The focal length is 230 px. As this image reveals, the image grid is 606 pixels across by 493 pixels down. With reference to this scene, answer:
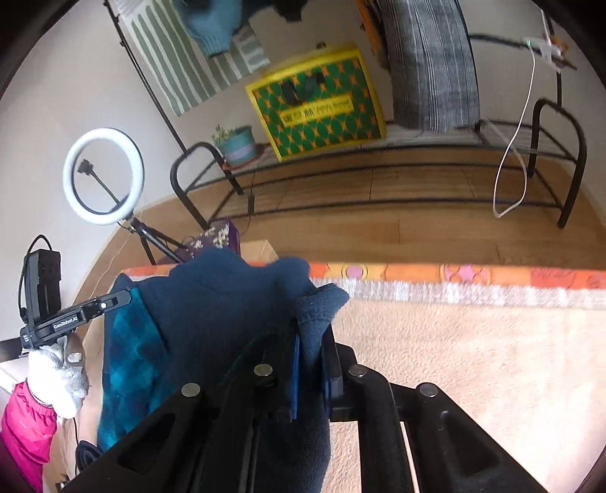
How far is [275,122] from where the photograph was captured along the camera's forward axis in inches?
21.86

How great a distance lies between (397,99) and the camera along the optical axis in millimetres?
375

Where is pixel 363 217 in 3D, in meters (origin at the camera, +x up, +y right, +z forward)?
(0.148, 0.187, 0.729)

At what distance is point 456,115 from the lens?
336 millimetres

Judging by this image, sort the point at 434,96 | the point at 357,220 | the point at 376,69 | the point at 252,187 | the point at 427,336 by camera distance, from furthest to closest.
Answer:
the point at 252,187 → the point at 357,220 → the point at 376,69 → the point at 434,96 → the point at 427,336

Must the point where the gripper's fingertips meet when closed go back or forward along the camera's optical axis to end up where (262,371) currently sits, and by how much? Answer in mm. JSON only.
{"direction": "back", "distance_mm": 55}

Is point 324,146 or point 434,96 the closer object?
point 434,96

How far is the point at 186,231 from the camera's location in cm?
117.6

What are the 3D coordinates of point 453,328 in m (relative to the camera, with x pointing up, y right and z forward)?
(-0.049, 0.112, 0.147)

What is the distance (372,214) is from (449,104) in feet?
1.45

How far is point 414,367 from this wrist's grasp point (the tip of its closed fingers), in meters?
0.09

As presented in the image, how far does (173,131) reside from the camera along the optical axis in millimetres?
731

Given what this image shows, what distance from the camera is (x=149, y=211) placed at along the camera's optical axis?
69.09 inches

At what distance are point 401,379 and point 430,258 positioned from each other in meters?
0.50

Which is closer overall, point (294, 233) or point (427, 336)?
point (427, 336)

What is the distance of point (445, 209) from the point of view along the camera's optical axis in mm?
635

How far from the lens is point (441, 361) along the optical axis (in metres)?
0.14

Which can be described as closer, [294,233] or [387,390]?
[387,390]

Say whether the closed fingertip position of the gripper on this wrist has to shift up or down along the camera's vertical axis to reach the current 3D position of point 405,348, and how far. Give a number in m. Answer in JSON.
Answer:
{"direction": "down", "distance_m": 0.027}

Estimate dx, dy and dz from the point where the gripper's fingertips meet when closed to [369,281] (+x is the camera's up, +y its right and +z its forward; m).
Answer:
(0.020, 0.056, 0.073)

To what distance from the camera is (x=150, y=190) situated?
5.228 ft

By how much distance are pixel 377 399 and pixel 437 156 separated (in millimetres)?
983

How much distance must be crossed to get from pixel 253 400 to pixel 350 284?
15.7 cm

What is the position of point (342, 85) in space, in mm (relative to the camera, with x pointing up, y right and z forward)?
(420, 87, 434)

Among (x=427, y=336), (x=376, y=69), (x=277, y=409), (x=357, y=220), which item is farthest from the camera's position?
(x=357, y=220)

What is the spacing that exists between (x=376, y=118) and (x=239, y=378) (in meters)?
0.60

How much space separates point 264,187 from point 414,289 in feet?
3.24
